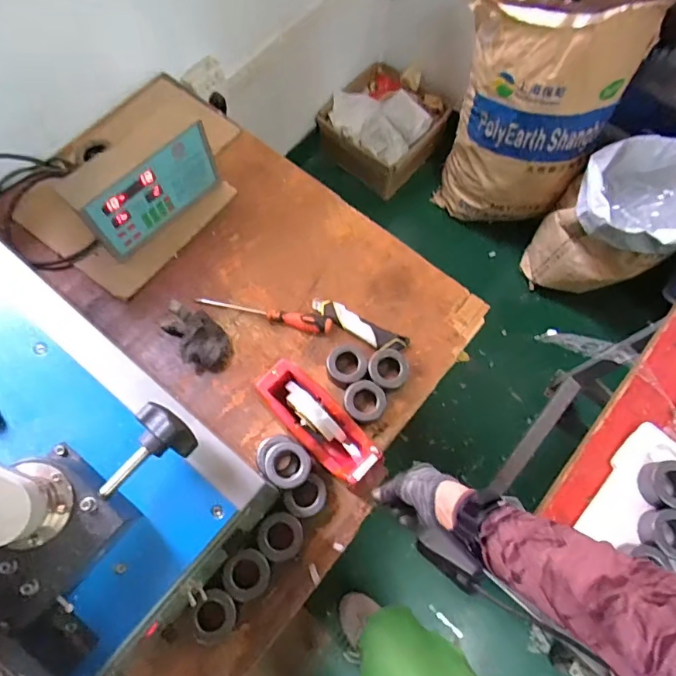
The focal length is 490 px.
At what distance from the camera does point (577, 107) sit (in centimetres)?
114.8

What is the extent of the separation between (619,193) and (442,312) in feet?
2.660

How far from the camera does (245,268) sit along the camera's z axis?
2.673ft

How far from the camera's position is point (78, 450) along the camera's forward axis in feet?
1.667

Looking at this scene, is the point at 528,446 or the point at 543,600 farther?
the point at 528,446

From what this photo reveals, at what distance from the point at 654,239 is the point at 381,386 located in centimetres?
85.5

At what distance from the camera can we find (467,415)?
1.393m

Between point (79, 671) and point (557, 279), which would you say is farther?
point (557, 279)

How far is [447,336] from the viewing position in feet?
2.577

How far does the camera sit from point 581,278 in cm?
136.7

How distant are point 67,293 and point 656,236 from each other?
4.117ft

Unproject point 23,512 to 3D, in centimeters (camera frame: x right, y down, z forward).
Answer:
(-24.4, 13.6, 37.9)

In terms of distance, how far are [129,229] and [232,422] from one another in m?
0.342

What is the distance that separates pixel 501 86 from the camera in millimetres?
1168

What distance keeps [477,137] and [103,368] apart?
1.163m

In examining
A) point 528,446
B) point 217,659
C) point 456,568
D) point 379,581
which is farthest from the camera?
point 379,581

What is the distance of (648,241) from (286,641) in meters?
1.292

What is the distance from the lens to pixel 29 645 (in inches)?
16.50

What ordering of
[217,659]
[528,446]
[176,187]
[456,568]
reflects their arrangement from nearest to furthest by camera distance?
[456,568], [217,659], [176,187], [528,446]

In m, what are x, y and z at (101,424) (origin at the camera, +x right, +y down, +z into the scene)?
(-0.252, 0.092, 0.520)

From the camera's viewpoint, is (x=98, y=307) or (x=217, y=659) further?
(x=98, y=307)

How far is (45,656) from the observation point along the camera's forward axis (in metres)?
0.428

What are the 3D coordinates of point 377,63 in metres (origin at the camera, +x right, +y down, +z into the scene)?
(0.125, -0.860, 1.533)
